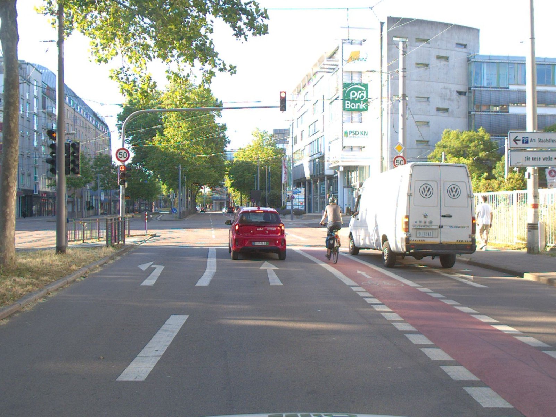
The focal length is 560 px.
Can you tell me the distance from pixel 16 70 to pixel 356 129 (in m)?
69.1

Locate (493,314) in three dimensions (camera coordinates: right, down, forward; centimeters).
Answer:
(323, 152, 840)

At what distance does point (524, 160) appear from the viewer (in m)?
17.5

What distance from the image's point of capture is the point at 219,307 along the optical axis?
339 inches

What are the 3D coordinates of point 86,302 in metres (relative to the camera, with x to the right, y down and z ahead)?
(-3.01, 1.41, 8.87)

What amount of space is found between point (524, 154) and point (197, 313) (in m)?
13.2

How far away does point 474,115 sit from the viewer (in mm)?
76875

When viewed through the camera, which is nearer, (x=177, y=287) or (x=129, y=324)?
(x=129, y=324)

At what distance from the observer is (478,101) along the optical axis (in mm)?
76869

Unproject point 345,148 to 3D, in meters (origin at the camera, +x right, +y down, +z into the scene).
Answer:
(9.44, -8.03, 78.13)

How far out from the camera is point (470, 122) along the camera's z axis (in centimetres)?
7785

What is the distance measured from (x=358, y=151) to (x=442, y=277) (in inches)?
2616

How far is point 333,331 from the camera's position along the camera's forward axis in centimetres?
700

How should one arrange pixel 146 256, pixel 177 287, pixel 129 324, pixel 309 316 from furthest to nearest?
pixel 146 256
pixel 177 287
pixel 309 316
pixel 129 324

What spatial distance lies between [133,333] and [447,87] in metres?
75.7

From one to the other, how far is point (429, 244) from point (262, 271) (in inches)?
162

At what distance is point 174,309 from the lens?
8.39m

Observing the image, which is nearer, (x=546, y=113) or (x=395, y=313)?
(x=395, y=313)

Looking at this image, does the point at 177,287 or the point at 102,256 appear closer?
the point at 177,287

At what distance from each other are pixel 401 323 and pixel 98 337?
12.7ft

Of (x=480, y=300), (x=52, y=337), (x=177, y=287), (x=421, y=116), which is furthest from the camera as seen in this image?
(x=421, y=116)

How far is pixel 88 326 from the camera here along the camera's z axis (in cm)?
713

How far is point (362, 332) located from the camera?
22.7ft
